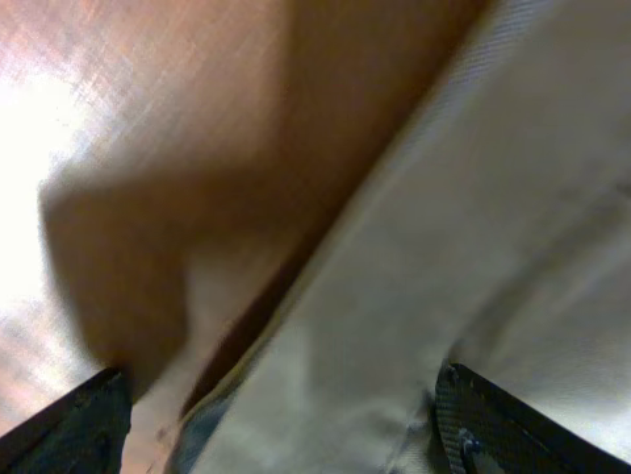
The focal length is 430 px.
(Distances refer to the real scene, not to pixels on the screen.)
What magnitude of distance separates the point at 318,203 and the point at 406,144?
2.2cm

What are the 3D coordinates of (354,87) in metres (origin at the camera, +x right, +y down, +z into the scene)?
(0.007, -0.029, 0.083)

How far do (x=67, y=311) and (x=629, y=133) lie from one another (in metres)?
0.131

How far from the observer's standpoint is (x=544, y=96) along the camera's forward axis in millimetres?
94

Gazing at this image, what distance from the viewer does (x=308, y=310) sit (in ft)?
0.328

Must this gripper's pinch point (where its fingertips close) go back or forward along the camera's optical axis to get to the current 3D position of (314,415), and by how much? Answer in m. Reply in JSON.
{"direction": "forward", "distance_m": 0.019}

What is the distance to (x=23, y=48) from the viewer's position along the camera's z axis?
0.215 ft

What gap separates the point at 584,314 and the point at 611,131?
0.051 meters

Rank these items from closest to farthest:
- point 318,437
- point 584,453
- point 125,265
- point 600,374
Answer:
point 584,453 < point 125,265 < point 318,437 < point 600,374

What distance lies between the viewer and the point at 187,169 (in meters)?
0.080

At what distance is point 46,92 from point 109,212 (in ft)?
0.076

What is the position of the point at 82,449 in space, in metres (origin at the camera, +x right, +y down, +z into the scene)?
(-0.043, 0.039, 0.075)

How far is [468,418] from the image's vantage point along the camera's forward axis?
0.083 m

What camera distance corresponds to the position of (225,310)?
0.094 metres

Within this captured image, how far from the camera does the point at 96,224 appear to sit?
7.9cm

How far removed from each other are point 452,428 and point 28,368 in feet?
0.299

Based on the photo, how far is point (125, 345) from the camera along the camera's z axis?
0.299 ft

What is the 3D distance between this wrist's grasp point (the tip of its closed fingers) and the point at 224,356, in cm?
1.5

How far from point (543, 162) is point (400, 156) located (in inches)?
1.41

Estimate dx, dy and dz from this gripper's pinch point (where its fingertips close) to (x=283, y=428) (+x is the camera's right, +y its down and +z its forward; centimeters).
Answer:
(0.0, 1.7, 1.8)

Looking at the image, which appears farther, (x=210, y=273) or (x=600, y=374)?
(x=600, y=374)

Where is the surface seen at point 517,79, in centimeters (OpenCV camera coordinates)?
(4.1, -3.2, 9.1)

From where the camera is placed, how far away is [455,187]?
3.83 inches

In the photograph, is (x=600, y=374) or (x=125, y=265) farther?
(x=600, y=374)

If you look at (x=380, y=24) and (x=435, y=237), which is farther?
(x=435, y=237)

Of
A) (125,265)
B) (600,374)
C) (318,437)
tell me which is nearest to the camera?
(125,265)

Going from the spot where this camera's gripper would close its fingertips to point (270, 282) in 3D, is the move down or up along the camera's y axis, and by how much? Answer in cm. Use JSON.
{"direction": "up", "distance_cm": 2.4}
